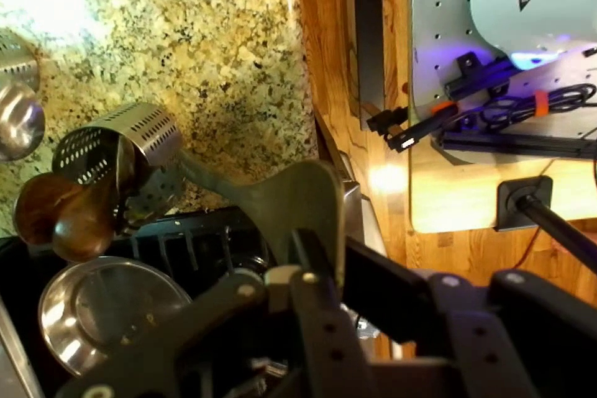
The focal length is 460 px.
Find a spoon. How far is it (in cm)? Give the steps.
Position in the image: (84, 233)
Edges: (60, 212), (114, 218)
Size in pixels = √((114 - 60)² + (218 - 212)²) = 54 px
Real size ≈ 6.0 cm
Depth = focal length · real size / size in pixels = 460 · 6.0 / 54 = 51.1 cm
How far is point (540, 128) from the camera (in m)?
0.672
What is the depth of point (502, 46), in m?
0.601
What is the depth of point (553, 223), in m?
0.641
